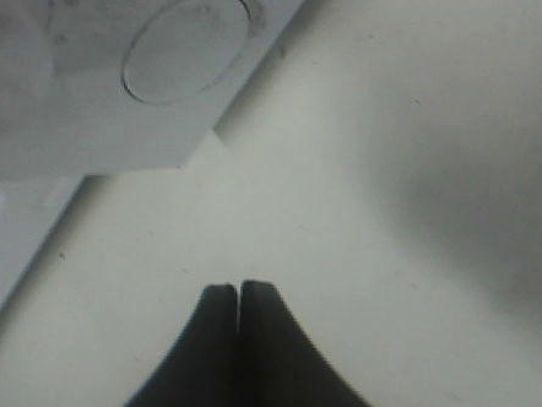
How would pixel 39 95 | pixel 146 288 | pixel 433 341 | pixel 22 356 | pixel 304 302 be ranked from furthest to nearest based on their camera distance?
pixel 22 356 > pixel 146 288 > pixel 304 302 > pixel 433 341 > pixel 39 95

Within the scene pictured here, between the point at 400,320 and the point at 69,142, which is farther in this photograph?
the point at 400,320

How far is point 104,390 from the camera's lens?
261 millimetres

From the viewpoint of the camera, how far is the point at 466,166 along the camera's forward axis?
156mm

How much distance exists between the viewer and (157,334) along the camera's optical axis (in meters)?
0.24

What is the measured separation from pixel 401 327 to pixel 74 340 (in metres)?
0.16

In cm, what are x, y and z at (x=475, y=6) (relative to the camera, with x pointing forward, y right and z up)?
(15.0, 4.9, 4.8)

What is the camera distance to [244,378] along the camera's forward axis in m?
0.10

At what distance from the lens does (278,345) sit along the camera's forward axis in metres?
0.09

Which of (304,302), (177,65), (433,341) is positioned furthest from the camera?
(304,302)

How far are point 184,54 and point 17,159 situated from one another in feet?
0.15

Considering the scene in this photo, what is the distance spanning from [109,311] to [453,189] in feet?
0.51

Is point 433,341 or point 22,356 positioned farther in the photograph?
point 22,356

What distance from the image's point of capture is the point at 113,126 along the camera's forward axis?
0.15 m

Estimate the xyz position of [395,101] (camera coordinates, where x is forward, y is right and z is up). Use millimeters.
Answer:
(165, 33, 28)

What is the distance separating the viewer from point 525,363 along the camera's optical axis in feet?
0.50

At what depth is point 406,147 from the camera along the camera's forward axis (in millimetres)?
165

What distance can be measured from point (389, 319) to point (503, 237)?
0.130ft

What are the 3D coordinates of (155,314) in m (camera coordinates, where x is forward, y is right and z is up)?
(0.237, -0.045, -0.043)

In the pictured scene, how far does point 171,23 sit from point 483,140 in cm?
8.0

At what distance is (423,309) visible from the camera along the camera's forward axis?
167 mm
